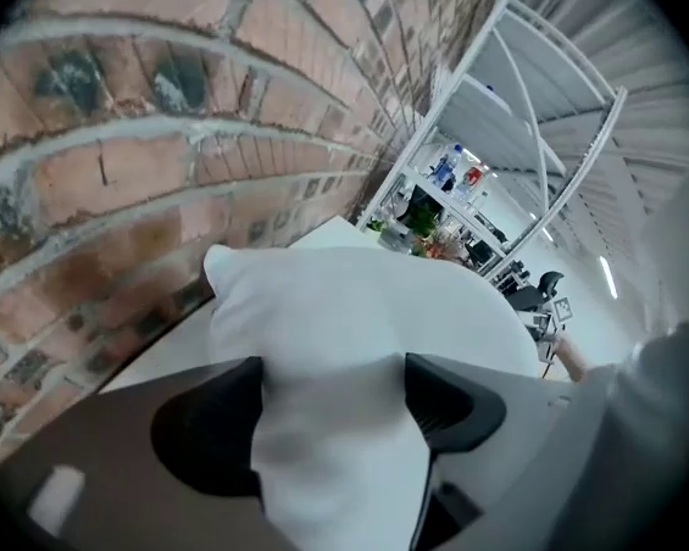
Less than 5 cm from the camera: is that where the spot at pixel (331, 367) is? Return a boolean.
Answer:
False
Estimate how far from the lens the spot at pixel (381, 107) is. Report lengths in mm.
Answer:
Approximately 322 mm.
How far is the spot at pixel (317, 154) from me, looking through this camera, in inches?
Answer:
Approximately 10.2 in.
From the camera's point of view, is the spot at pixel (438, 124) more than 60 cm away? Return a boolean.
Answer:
True
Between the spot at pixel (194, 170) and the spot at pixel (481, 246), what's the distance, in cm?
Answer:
Approximately 474.8 cm.
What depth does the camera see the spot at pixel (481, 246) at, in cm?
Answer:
Approximately 360.2 cm.
